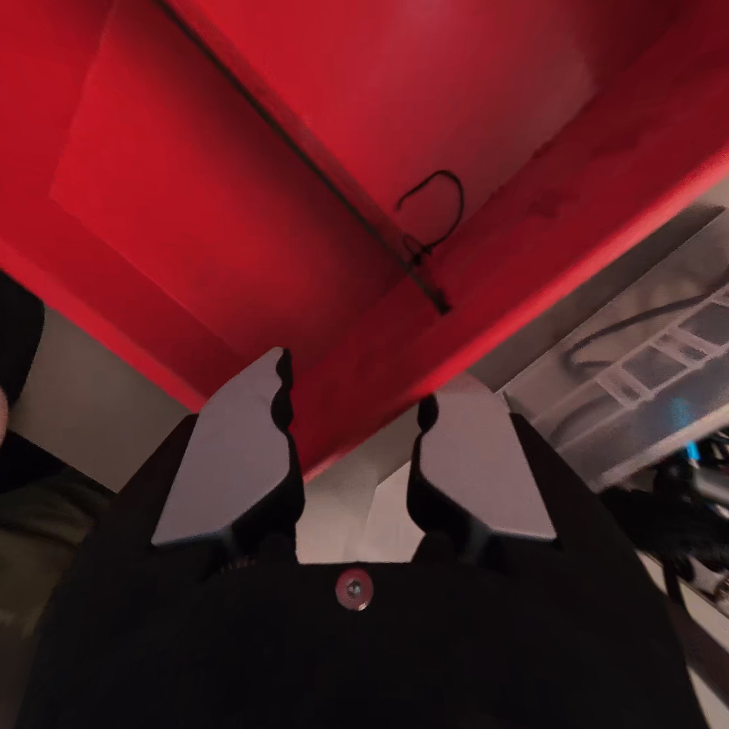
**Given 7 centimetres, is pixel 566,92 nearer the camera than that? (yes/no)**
no

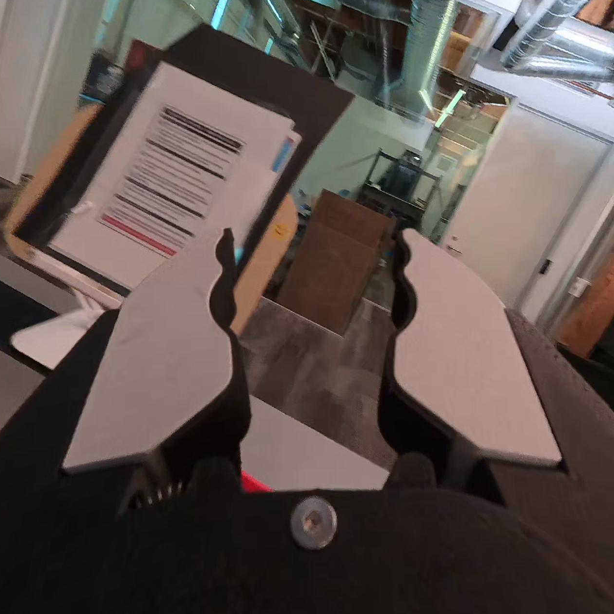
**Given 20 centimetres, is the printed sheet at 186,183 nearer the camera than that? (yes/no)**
no

